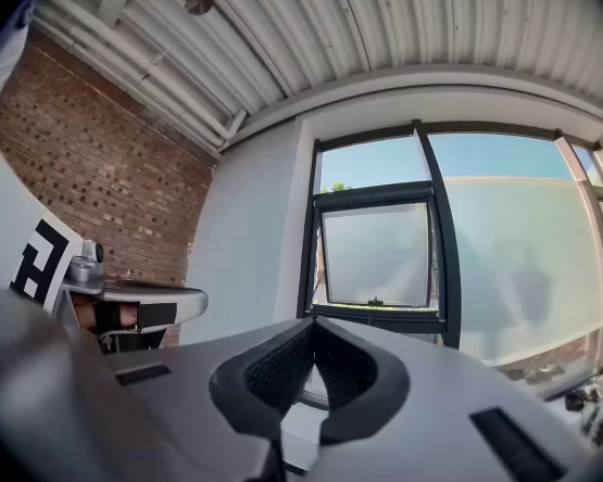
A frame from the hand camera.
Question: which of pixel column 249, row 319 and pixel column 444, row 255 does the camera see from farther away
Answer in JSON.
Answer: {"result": "pixel column 249, row 319"}

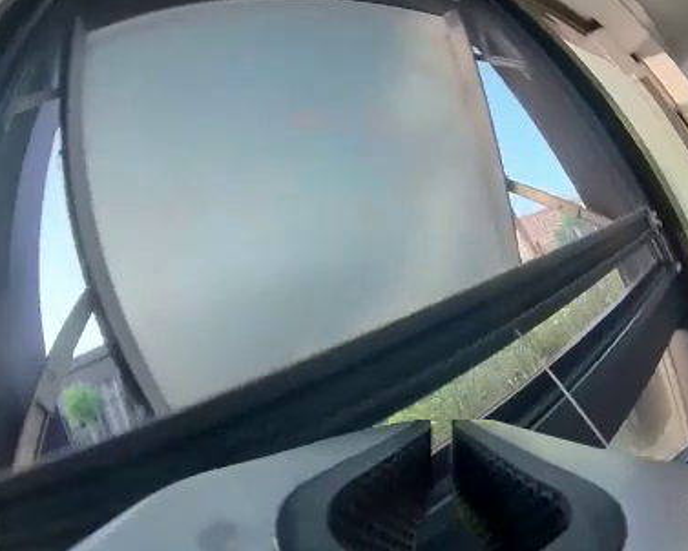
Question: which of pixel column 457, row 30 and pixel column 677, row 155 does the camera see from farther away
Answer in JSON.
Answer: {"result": "pixel column 677, row 155"}

